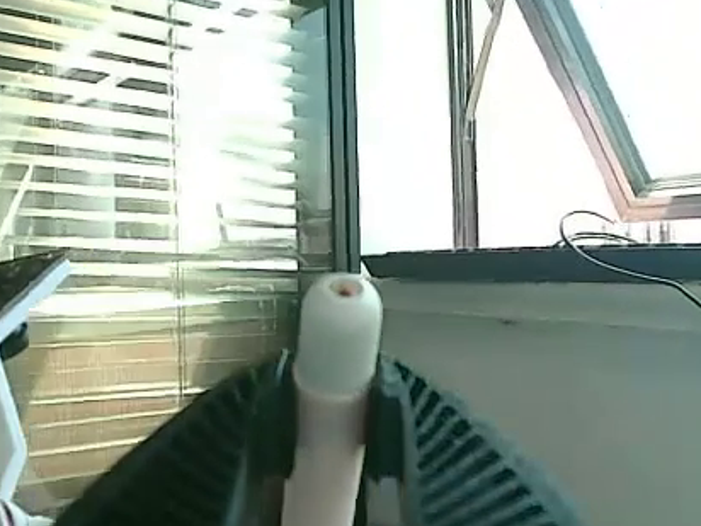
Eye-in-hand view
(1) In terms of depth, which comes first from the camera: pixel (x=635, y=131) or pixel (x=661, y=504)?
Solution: pixel (x=661, y=504)
